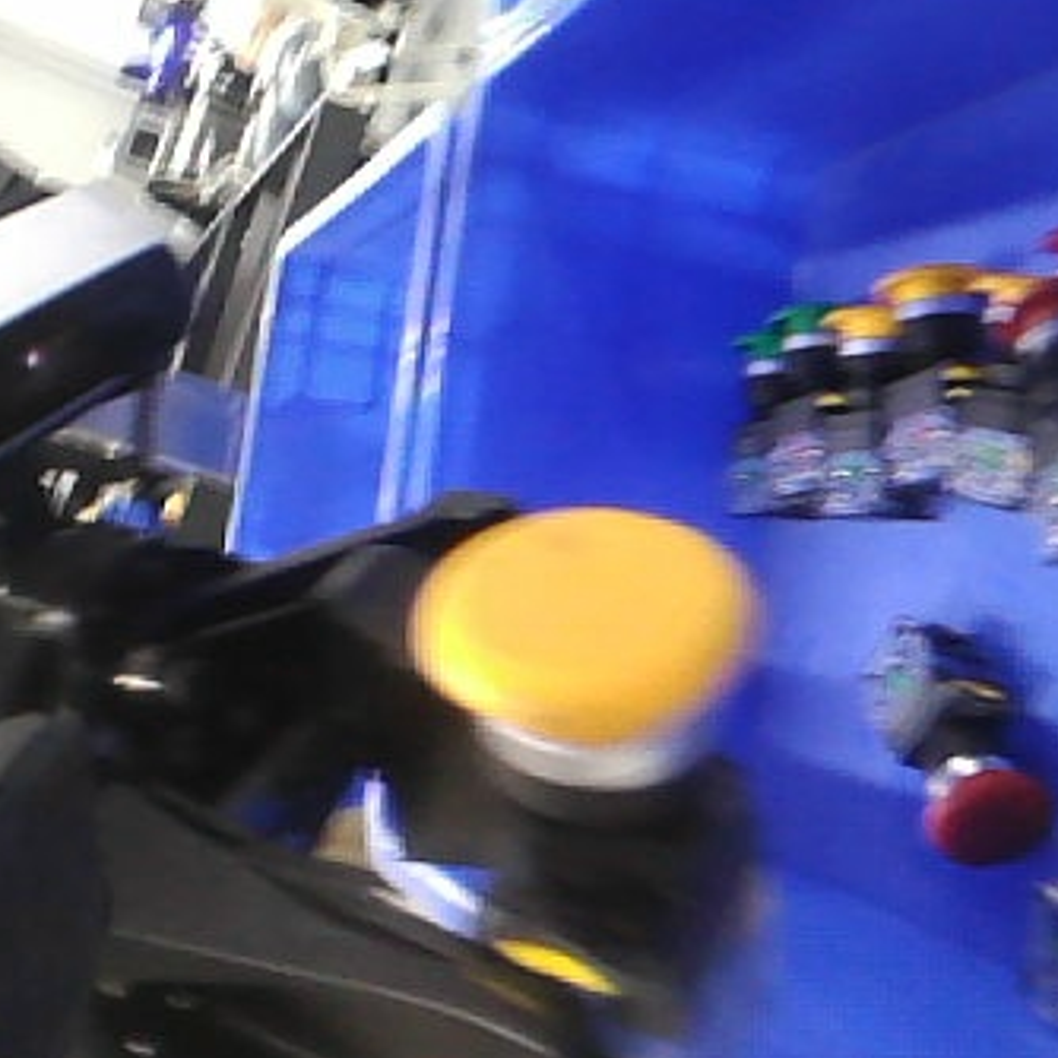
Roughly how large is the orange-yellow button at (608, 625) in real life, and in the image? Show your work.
Physical size ≈ 4.0 cm
Edge pixels: (413, 625), (752, 625)
Size in pixels = 752 − 413 = 339 px
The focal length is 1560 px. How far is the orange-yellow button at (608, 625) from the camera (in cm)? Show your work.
Depth = focal length × physical size ÷ size in pixels = 1560 × 4.0 ÷ 339 = 18.4 cm
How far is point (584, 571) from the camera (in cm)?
18.8
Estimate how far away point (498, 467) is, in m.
0.63
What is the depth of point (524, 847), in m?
0.19
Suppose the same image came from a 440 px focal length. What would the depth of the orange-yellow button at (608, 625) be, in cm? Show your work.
Depth = focal length × physical size ÷ size in pixels = 440 × 4.0 ÷ 339 = 5.2 cm
